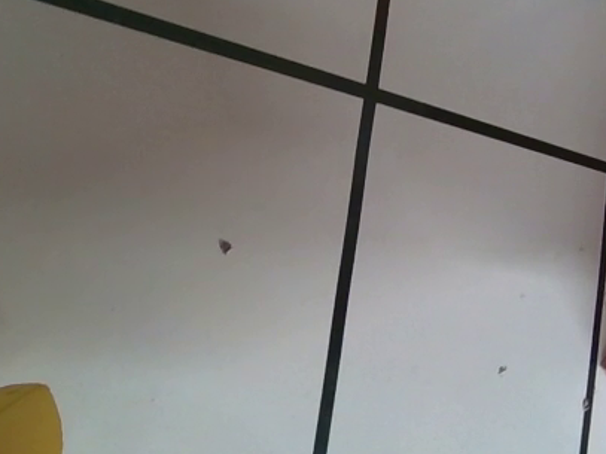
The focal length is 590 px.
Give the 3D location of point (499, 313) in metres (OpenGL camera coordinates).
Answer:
(0.058, -0.025, -0.172)

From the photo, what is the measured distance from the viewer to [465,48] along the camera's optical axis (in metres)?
0.164

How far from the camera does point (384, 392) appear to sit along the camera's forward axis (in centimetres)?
15.4

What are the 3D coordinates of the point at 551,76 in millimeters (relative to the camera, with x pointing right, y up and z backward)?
(79, 48, -180)

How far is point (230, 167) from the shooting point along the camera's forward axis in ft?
0.439

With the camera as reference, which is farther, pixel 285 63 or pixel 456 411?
pixel 456 411

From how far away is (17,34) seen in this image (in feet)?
0.374

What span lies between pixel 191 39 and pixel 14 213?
5.1 centimetres

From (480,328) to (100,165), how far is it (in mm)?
112

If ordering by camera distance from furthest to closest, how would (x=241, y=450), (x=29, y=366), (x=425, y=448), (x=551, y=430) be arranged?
(x=551, y=430)
(x=425, y=448)
(x=241, y=450)
(x=29, y=366)

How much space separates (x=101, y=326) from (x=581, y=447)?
157 millimetres

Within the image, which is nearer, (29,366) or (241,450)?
(29,366)

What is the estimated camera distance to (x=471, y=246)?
0.547 ft

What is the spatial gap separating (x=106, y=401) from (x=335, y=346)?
0.178ft

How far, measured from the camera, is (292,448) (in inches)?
5.63

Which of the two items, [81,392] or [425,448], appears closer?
[81,392]

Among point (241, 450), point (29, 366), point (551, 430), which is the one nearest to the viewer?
point (29, 366)

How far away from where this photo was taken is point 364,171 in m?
0.150

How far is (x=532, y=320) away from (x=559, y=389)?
26mm

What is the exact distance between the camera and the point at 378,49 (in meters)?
0.151

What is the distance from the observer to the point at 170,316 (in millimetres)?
129

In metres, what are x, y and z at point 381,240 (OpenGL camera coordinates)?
(0.021, -0.003, -0.153)

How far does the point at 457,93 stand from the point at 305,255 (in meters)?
0.065
